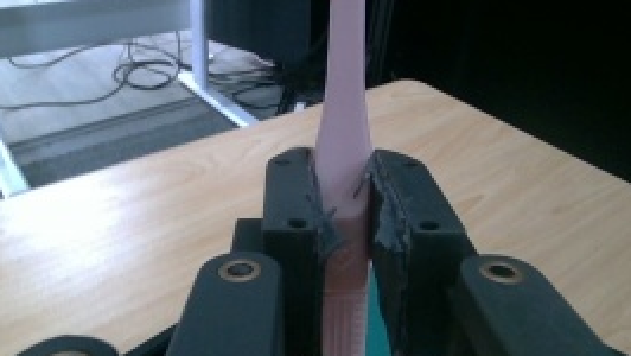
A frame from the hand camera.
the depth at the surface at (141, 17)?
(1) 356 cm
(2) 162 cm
(2)
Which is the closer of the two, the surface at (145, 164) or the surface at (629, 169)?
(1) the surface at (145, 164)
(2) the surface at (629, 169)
(1)
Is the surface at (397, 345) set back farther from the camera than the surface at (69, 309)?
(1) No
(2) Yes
(1)
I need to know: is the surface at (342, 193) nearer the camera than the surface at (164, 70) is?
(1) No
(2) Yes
(2)
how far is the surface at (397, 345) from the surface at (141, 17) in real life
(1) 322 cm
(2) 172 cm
(2)
